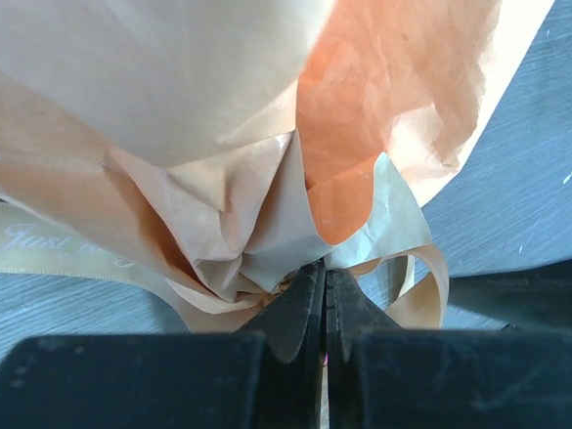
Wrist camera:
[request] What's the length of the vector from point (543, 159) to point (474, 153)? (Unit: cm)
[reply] 10.8 cm.
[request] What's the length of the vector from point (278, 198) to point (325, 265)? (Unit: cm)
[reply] 2.6 cm.
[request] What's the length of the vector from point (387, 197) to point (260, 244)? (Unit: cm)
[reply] 4.1 cm.
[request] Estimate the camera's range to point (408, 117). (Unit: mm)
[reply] 134 mm.
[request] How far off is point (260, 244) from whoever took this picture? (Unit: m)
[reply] 0.130 m.
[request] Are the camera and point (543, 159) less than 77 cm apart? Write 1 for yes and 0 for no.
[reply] 1
